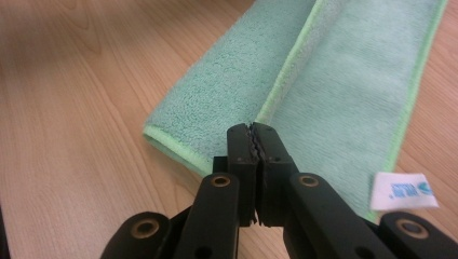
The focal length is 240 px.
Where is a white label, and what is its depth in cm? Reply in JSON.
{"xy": [403, 191], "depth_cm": 14.0}
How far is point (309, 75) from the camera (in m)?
0.178
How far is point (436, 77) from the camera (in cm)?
17.8
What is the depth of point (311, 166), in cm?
15.0
